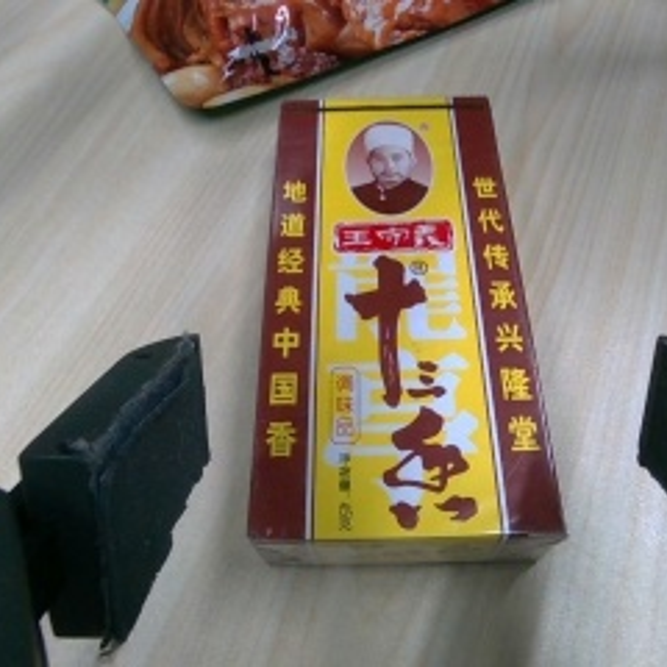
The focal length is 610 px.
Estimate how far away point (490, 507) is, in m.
0.11
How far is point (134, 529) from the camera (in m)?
0.07
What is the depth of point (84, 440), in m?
0.07
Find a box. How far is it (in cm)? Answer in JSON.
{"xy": [407, 476], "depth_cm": 11.3}
